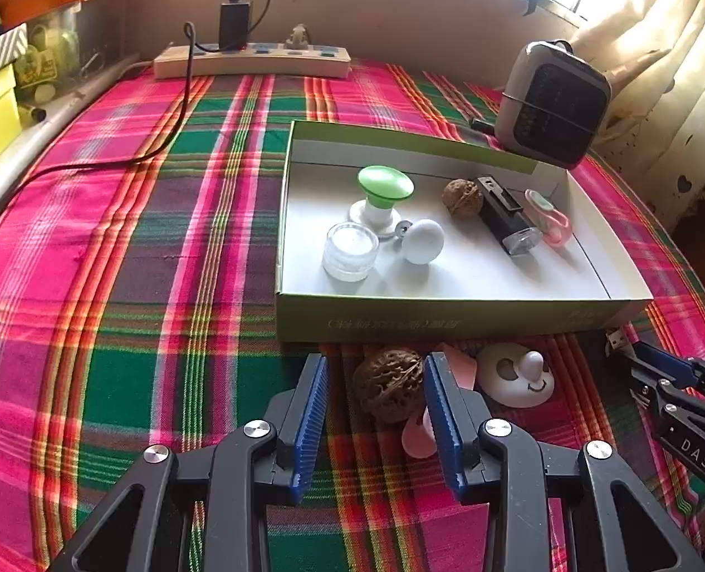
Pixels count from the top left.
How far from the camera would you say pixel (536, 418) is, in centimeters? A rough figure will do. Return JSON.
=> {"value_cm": 15}
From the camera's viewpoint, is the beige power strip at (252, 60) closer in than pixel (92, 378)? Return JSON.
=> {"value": false}
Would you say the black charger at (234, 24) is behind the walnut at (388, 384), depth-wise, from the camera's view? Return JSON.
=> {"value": true}
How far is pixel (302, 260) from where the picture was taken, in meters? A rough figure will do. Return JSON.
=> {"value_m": 0.18}
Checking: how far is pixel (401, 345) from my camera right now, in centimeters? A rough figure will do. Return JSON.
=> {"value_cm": 16}
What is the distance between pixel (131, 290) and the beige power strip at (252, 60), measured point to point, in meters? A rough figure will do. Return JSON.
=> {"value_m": 0.33}
